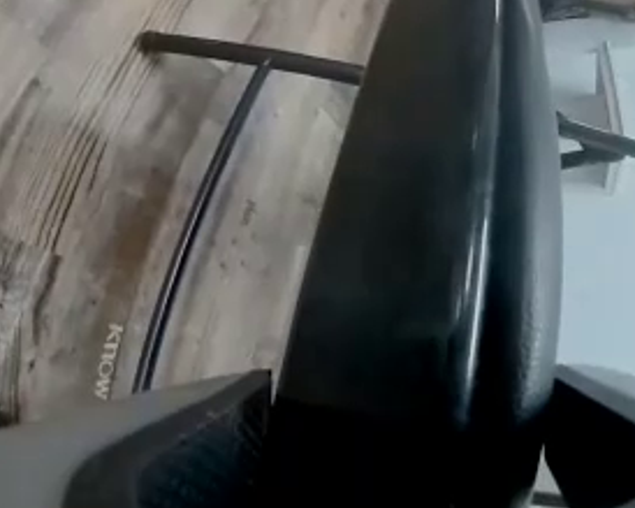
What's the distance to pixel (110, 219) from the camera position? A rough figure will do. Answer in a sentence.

The range from the camera to pixel (110, 219) is 38 cm.

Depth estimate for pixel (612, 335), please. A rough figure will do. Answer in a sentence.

Pixel (612, 335) lies at roughly 151 cm from the camera.

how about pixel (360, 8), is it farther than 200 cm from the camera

No.

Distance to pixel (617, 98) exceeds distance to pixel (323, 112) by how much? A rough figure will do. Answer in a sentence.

The depth offset of pixel (617, 98) relative to pixel (323, 112) is 63 cm.

